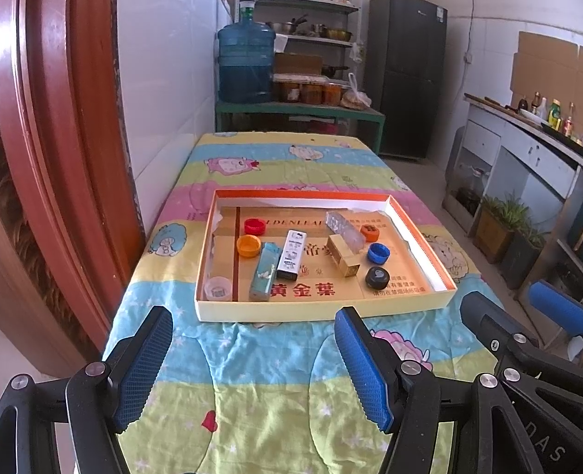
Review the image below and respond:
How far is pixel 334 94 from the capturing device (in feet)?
4.167

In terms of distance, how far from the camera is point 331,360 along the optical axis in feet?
0.833

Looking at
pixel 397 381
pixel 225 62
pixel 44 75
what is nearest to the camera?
pixel 397 381

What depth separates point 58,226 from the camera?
0.264m

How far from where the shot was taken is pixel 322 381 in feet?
0.774

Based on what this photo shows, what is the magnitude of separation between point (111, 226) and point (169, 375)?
0.641ft

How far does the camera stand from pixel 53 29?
14.4 cm

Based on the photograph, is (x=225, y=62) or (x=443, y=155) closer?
(x=225, y=62)

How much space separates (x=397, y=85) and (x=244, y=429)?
243.8cm

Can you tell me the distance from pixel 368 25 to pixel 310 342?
2.619m

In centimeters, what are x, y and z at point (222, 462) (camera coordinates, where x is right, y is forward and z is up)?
(-4.7, 16.4, -17.4)

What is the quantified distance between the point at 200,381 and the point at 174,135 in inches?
19.32

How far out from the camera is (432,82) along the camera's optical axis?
1.970 m

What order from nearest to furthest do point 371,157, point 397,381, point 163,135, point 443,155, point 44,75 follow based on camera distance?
point 397,381
point 44,75
point 163,135
point 371,157
point 443,155

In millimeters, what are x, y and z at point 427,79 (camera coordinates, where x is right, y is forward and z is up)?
(1195, 1950, 1310)

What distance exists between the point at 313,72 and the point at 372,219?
43.94 inches

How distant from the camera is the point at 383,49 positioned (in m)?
1.825

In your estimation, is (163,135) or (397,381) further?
(163,135)

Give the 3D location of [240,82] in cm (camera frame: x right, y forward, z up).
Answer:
(-21.9, 116.2, 71.6)

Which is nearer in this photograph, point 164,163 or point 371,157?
point 164,163

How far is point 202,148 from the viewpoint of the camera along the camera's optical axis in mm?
688

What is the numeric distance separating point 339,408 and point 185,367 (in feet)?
0.469

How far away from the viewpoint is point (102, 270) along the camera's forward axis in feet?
1.054
